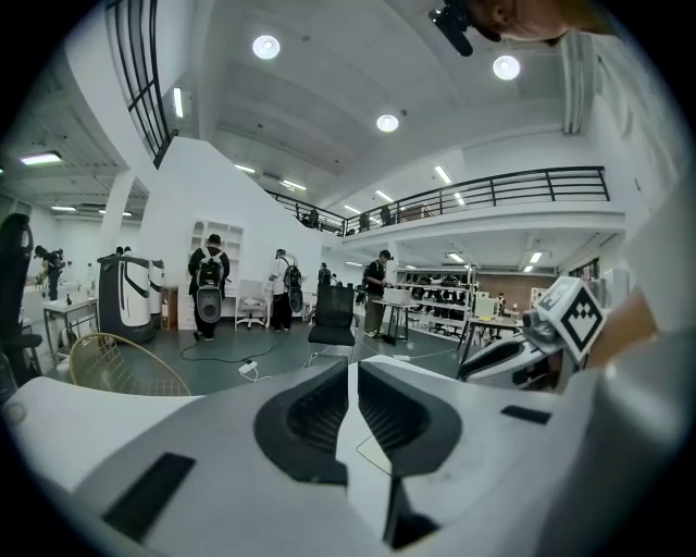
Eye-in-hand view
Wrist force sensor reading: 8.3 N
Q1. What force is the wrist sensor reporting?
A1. 8.3 N

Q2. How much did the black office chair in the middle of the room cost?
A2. The photo can't show what the chair cost, so I can't tell.

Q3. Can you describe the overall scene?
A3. This is a large, bright indoor workspace with white walls, a grey floor and a railed upper level. Several people are standing around, some wearing backpack-like gear, among tables, chairs and shelves. A gripper's dark jaws are in the foreground.

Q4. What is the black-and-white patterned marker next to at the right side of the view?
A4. It is next to a grey and black gripper-like device.

Q5. What's the z-distance of the spot at pixel (261,176) from the camera? Reply in plain English.
A5. 19.8 ft.

